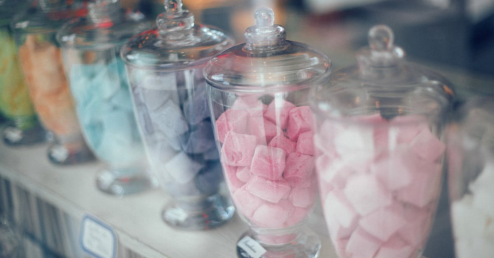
Any idea how wide the cube-shaped candy at pixel (382, 223) is? Roughly is fine. roughly 3 cm
Width of the marshmallow pile at pixel (269, 160) please. Roughly is fine. roughly 10 cm
How far does the cube-shaped candy at pixel (382, 223) extend at its longest? Roughly is fine. roughly 5 cm
Is it the clear glass container at pixel (267, 135) or the glass jar lid at pixel (383, 84) that's larger? the clear glass container
